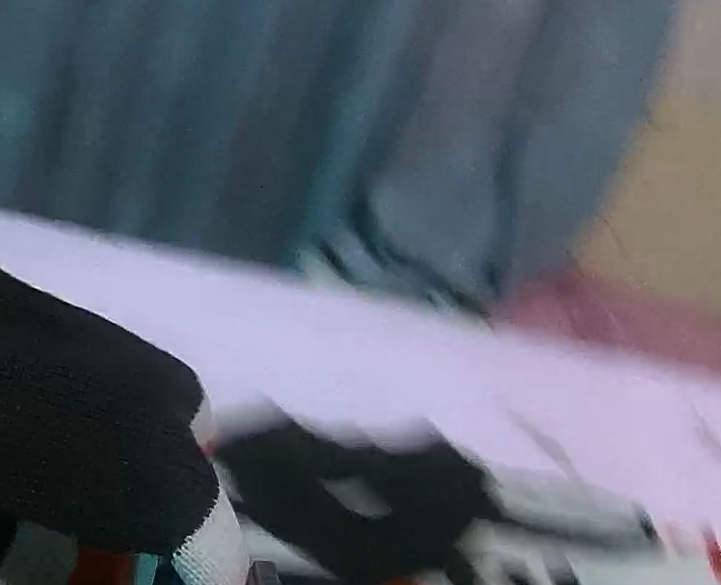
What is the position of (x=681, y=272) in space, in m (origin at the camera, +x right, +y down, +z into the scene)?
(0.913, -0.084, 1.902)

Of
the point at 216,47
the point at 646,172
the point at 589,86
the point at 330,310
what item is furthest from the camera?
the point at 646,172

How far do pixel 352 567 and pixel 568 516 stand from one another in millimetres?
151

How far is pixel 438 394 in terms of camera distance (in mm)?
440

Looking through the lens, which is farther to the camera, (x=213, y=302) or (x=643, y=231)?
(x=643, y=231)

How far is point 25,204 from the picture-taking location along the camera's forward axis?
1373 mm

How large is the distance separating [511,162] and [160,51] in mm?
768

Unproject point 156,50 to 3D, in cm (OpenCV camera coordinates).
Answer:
(-37.6, -48.4, 132.5)

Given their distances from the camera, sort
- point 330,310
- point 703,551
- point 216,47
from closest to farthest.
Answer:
point 703,551 → point 330,310 → point 216,47

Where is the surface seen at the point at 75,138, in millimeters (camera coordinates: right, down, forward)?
(-554, -324, 1350)

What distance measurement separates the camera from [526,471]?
401mm

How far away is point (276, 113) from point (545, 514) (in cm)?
120.3

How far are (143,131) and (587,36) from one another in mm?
977

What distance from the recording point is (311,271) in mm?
1547

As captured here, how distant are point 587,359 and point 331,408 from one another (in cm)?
29.4

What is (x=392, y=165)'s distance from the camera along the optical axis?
1501mm

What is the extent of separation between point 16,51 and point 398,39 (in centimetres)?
74.9

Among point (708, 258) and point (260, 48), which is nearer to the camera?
point (260, 48)

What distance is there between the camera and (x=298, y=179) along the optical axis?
150.8 centimetres

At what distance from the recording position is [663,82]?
1.643m

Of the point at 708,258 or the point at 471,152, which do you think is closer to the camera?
the point at 471,152

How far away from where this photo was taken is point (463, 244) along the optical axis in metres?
1.576

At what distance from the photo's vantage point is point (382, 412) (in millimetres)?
394
